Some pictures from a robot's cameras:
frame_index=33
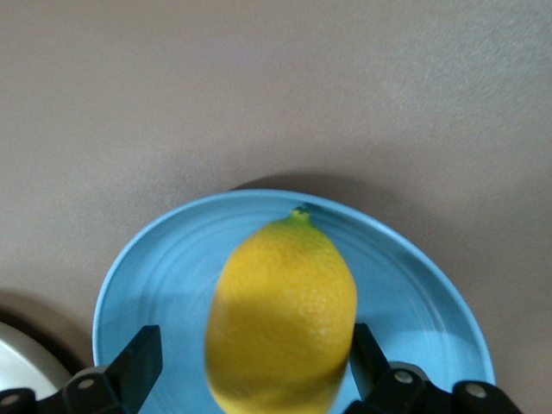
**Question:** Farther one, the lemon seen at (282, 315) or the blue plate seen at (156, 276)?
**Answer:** the blue plate

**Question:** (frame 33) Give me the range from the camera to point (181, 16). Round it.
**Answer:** around 17 cm

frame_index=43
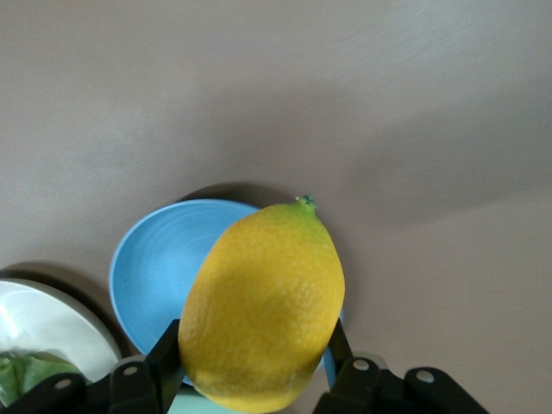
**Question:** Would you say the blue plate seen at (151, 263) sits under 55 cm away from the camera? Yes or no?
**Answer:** yes

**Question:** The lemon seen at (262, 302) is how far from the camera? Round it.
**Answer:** around 12 cm

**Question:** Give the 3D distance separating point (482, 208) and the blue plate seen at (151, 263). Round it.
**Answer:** around 28 cm

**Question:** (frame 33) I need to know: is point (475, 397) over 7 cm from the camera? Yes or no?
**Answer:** yes

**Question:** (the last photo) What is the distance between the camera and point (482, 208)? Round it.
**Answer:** around 25 cm

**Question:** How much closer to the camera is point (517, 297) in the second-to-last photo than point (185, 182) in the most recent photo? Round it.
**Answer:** 12 cm

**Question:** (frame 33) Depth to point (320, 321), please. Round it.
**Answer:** around 12 cm

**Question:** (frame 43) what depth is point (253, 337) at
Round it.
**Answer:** around 11 cm

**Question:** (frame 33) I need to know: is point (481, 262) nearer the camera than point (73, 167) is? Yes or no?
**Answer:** yes

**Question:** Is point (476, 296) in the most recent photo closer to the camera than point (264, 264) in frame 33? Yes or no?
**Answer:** no

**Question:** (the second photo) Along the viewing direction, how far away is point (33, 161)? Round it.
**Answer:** around 29 cm

